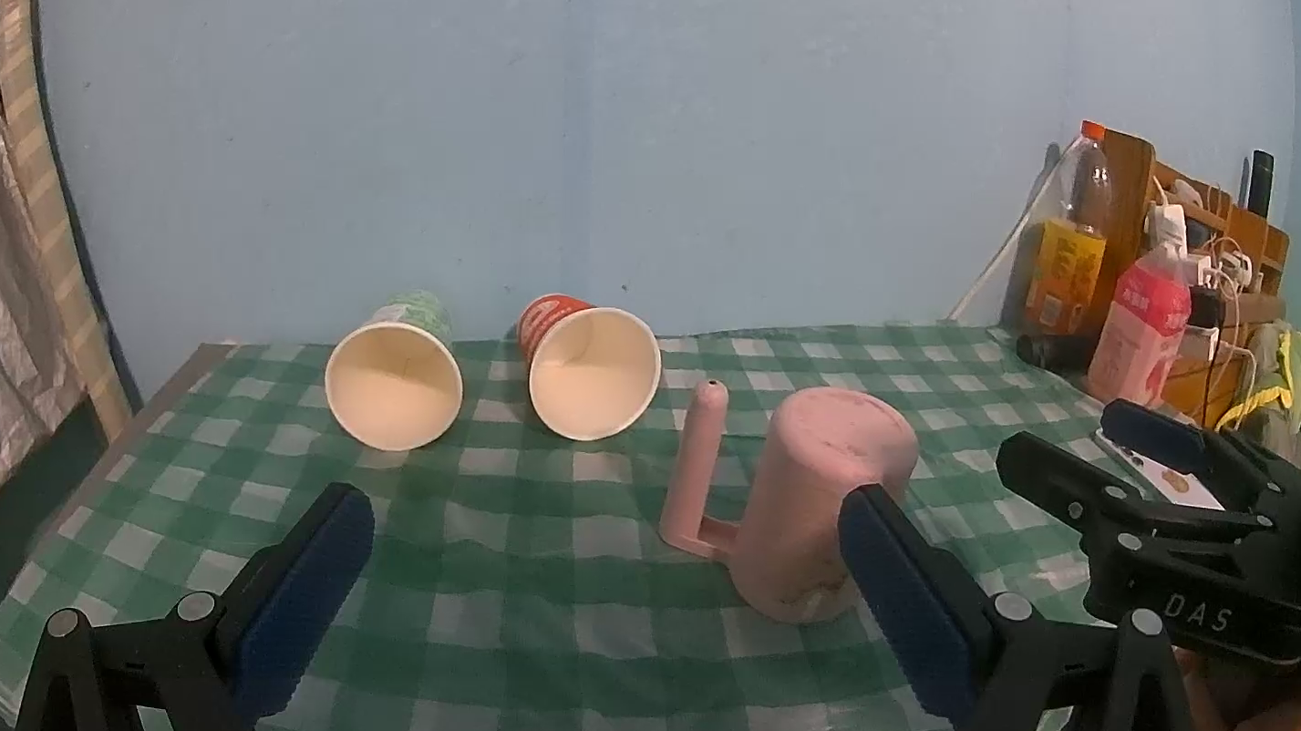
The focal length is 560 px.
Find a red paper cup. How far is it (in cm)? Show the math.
Position in the image: (589, 365)
Endpoints: (526, 378), (659, 348)
Span in the image = √((659 − 526)² + (378 − 348)²) = 136 px
Physical span ≈ 8.8 cm
Distance from the camera = focal length × physical span ÷ span in the image = 560 × 8.8 ÷ 136 = 36.2 cm
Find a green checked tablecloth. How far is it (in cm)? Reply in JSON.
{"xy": [571, 621], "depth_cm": 23.1}
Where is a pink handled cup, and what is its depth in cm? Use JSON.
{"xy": [826, 493], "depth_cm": 20.0}
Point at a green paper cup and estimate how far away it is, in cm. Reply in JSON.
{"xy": [397, 375], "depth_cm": 37.0}
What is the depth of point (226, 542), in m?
0.242
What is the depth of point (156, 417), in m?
0.330
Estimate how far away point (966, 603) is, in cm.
6.1
